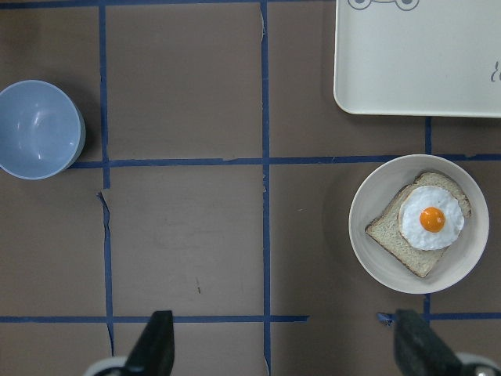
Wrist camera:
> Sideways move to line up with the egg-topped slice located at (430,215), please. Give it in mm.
234 millimetres to the right.
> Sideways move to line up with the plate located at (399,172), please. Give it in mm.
198 millimetres to the right.
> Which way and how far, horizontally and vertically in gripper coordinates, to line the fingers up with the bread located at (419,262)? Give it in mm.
224 millimetres to the right; 87 millimetres down.
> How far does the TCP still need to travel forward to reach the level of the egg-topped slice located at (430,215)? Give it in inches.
13.7 inches.
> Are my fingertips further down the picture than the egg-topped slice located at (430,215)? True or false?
True.
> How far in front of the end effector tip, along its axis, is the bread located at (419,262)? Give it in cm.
35.3 centimetres.
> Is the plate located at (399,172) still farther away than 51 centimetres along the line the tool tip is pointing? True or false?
False.
